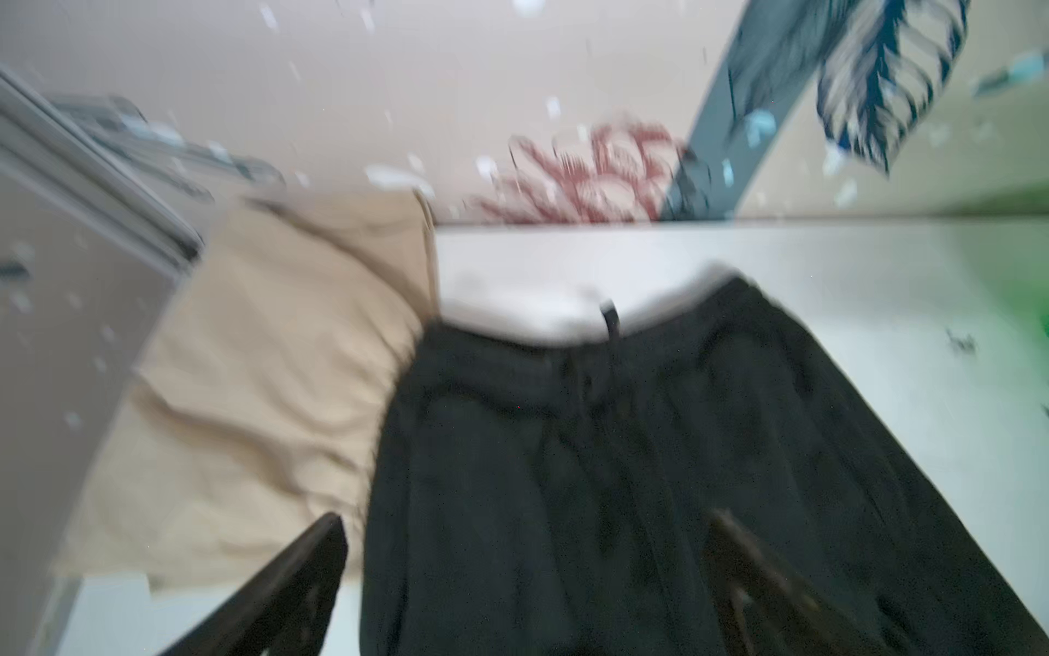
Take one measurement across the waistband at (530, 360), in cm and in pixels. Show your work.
Real size ~ 27.2 cm
Edge pixels: (413, 379), (717, 332)
Size in pixels = sqrt((717 - 413)**2 + (379 - 332)**2) = 308 px
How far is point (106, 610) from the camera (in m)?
0.276
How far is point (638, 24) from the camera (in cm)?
26.4
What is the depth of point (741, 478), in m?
0.295
